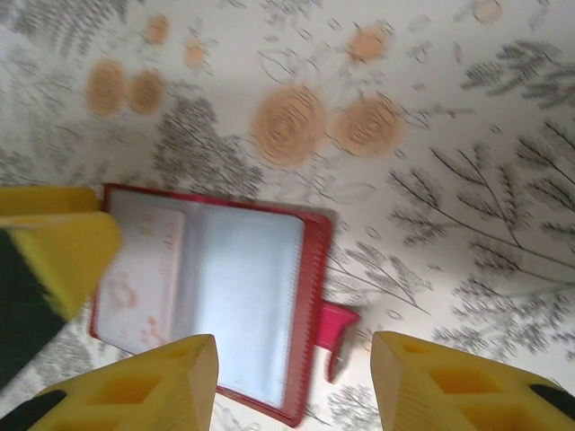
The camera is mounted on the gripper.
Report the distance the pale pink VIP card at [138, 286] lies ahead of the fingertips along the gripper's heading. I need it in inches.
~4.3 in
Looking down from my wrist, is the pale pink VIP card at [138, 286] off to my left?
Yes
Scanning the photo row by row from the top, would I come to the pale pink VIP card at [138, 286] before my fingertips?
Yes
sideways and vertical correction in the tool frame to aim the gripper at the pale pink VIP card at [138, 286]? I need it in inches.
Left by 3.7 in; down by 2.4 in
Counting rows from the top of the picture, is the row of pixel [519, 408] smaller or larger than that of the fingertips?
Larger
